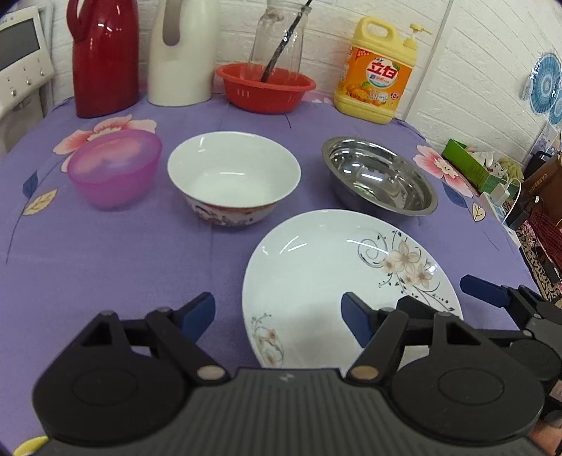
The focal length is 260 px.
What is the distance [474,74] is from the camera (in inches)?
21.73

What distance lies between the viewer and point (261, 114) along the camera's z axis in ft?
1.409

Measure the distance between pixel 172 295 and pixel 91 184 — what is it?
0.118 meters

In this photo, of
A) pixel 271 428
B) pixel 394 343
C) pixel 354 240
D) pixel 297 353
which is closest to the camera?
pixel 271 428

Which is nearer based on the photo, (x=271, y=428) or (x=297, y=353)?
(x=271, y=428)

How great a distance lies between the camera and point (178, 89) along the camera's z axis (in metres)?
0.374

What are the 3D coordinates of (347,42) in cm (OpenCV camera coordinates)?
(13.6, -45.0, 48.6)

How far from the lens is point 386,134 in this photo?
50.8 cm

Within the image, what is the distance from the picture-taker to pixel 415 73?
559 mm

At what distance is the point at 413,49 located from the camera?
420mm

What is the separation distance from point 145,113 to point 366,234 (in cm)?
39.2

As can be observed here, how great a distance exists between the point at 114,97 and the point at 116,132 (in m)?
0.205

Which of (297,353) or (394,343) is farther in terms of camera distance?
(297,353)

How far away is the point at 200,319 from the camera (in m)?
0.114

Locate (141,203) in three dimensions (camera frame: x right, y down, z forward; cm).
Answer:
(-14.6, -2.9, 22.6)

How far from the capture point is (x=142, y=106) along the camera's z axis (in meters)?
0.384

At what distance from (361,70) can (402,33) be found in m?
0.214

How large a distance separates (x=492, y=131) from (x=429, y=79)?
0.429 metres

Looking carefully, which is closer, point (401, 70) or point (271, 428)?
point (271, 428)

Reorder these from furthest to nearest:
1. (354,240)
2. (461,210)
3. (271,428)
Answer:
(461,210)
(354,240)
(271,428)

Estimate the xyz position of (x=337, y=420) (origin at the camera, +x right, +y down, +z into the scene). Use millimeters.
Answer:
(10, 39, 44)

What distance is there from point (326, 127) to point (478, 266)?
13.37 inches

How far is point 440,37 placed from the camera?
463 mm
